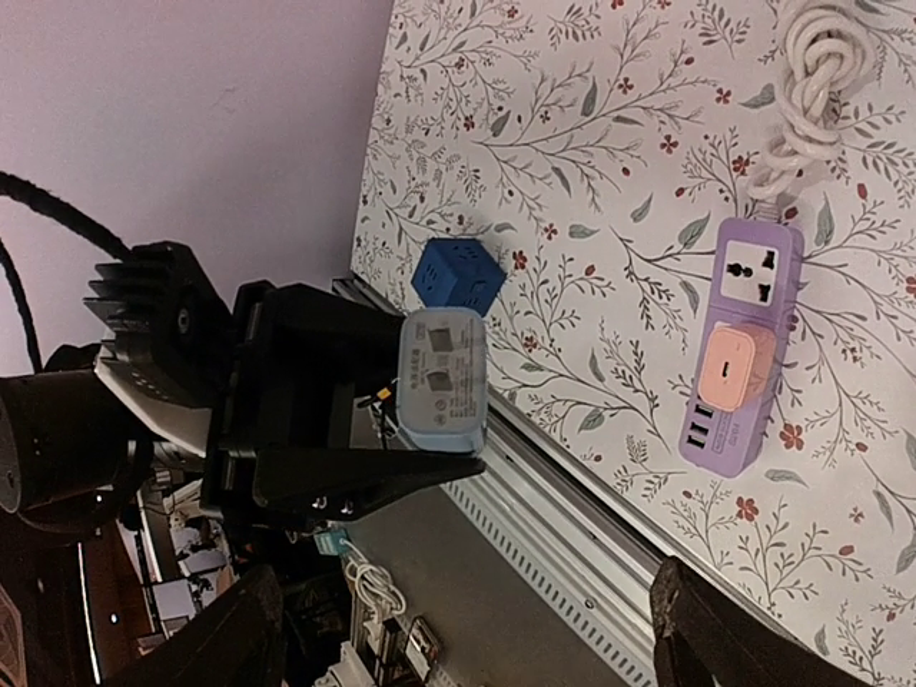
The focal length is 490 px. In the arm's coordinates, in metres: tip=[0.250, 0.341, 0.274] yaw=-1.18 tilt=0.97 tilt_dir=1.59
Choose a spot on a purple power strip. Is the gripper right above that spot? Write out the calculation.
Purple power strip: pixel (759, 254)
Going straight down, the gripper lands at: (810, 385)
Error right in the image ~ -0.029 m
Error up in the image ~ 0.078 m
Image right, in the arm's axes = (cos(yaw), sin(yaw)) = (cos(-1.18), sin(-1.18)) = (0.381, -0.925)
Image up, in the arm's axes = (-sin(yaw), cos(yaw)) = (0.925, 0.381)
Move = error right * image right + error up * image up = -0.029 * (0.381, -0.925) + 0.078 * (0.925, 0.381) = (0.061, 0.057) m
New position = tip + move = (0.250, 0.341) + (0.061, 0.057) = (0.311, 0.398) m
Distance to move = sqrt(0.061**2 + 0.057**2) = 0.083 m
Lined up (within 0.02 m)? 0.083 >= 0.02, so no
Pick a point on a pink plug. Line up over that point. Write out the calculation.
Pink plug: pixel (739, 349)
Going straight down, the gripper lands at: (810, 385)
Error right in the image ~ -0.024 m
Error up in the image ~ 0.027 m
Image right, in the arm's axes = (cos(yaw), sin(yaw)) = (cos(-1.18), sin(-1.18)) = (0.381, -0.925)
Image up, in the arm's axes = (-sin(yaw), cos(yaw)) = (0.925, 0.381)
Move = error right * image right + error up * image up = -0.024 * (0.381, -0.925) + 0.027 * (0.925, 0.381) = (0.016, 0.032) m
New position = tip + move = (0.250, 0.341) + (0.016, 0.032) = (0.266, 0.373) m
Distance to move = sqrt(0.016**2 + 0.032**2) = 0.036 m
Lined up to begin with (within 0.02 m)? 0.036 >= 0.02, so no
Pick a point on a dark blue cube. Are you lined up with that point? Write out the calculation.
Dark blue cube: pixel (460, 275)
Going straight down, the gripper lands at: (810, 385)
Error right in the image ~ -0.282 m
Error up in the image ~ 0.066 m
Image right, in the arm's axes = (cos(yaw), sin(yaw)) = (cos(-1.18), sin(-1.18)) = (0.381, -0.925)
Image up, in the arm's axes = (-sin(yaw), cos(yaw)) = (0.925, 0.381)
Move = error right * image right + error up * image up = -0.282 * (0.381, -0.925) + 0.066 * (0.925, 0.381) = (-0.046, 0.286) m
New position = tip + move = (0.250, 0.341) + (-0.046, 0.286) = (0.204, 0.627) m
Distance to move = sqrt((-0.046)**2 + 0.286**2) = 0.290 m
Lined up (within 0.02 m)? 0.290 >= 0.02, so no
